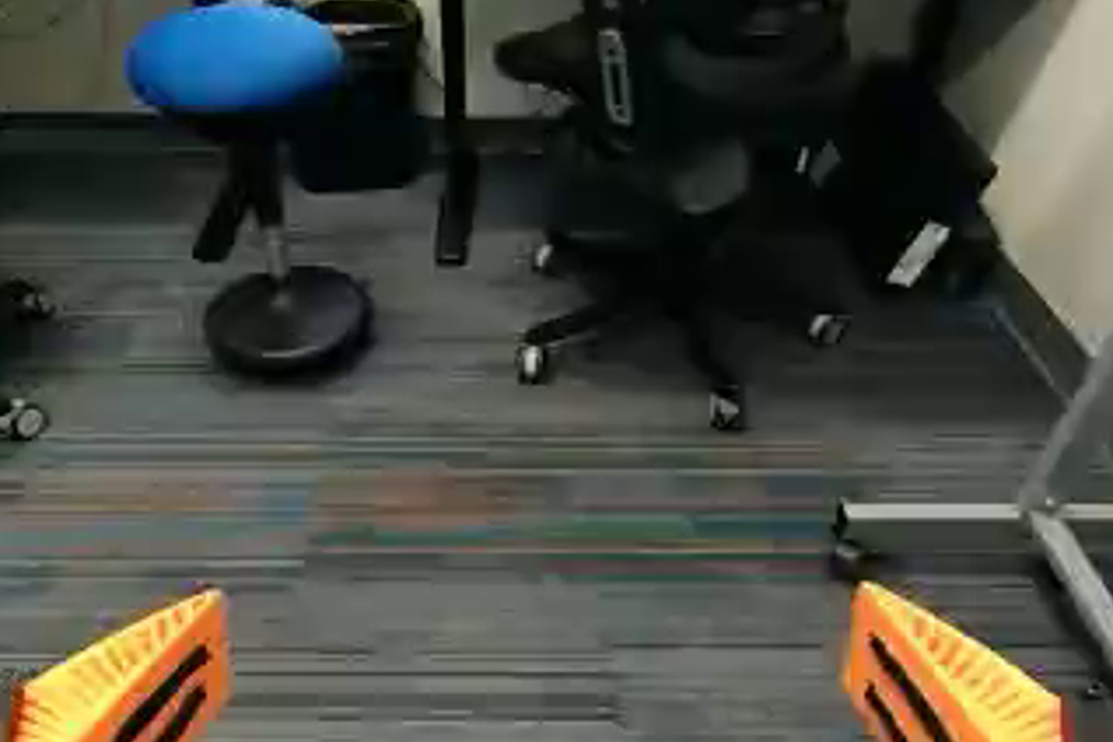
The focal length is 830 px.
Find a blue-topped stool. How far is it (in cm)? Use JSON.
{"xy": [243, 71], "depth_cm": 119.1}
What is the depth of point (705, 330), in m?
1.615
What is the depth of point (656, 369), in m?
1.628
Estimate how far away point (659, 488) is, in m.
1.382
